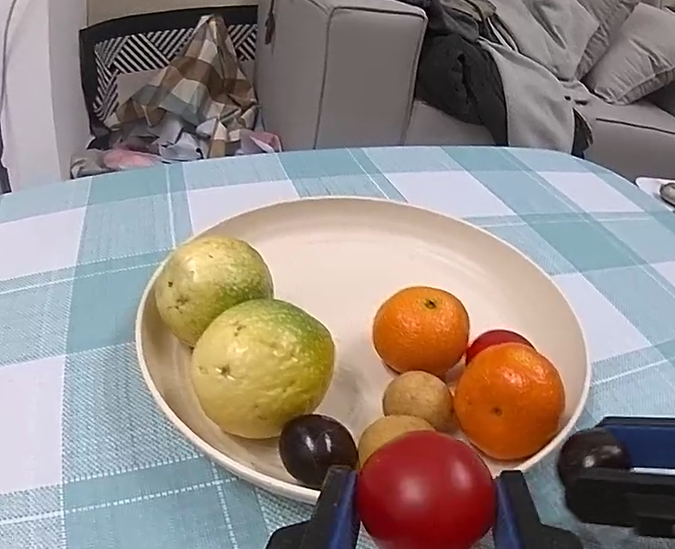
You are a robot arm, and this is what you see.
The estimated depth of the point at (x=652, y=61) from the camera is 1.19 meters.
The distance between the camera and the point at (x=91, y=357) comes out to 0.22 meters.
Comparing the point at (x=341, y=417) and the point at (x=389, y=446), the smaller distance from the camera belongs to the point at (x=389, y=446).
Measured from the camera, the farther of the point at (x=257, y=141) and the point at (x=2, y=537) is the point at (x=257, y=141).
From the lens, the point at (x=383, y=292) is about 0.27 meters away.
